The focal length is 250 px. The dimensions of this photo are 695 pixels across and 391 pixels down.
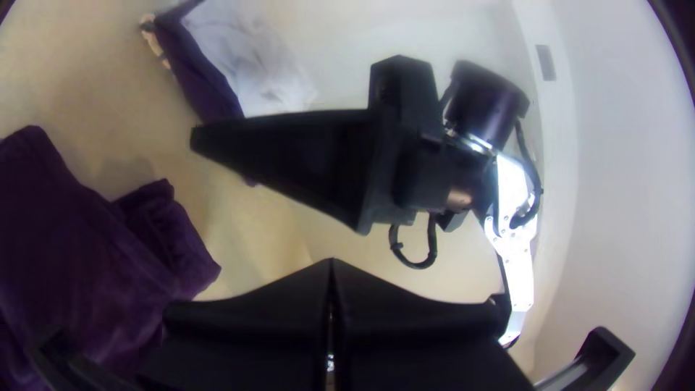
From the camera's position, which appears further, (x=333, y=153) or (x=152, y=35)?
(x=152, y=35)

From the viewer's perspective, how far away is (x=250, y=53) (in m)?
0.264

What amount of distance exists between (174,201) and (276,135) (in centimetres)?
18.1

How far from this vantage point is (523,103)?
138 mm

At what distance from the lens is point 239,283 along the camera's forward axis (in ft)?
1.100

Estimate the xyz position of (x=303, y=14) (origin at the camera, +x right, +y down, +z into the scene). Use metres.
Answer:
(-0.092, -0.653, 0.694)

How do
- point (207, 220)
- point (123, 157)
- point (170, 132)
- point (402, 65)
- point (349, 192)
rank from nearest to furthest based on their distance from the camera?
point (349, 192) → point (402, 65) → point (123, 157) → point (170, 132) → point (207, 220)

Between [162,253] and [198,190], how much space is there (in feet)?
0.421

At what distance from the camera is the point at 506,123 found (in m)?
0.144

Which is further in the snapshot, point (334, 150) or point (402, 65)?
point (402, 65)

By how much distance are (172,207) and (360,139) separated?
0.204m

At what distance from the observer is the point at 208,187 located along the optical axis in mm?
314

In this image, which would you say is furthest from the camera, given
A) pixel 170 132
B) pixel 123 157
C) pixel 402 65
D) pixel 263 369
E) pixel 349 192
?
pixel 170 132

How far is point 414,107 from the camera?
5.47 inches

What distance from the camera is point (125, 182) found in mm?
188

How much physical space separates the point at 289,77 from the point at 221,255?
297 mm

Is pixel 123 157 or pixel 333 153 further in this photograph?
pixel 123 157

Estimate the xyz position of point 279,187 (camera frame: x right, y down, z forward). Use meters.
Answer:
(-0.021, -0.005, 0.102)

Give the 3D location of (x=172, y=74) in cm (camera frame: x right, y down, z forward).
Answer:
(-21.3, -17.0, 25.8)

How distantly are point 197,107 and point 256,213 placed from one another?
206 mm

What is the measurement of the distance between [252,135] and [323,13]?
2.861ft

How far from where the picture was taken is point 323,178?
0.332 feet

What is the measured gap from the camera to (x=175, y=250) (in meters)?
0.202
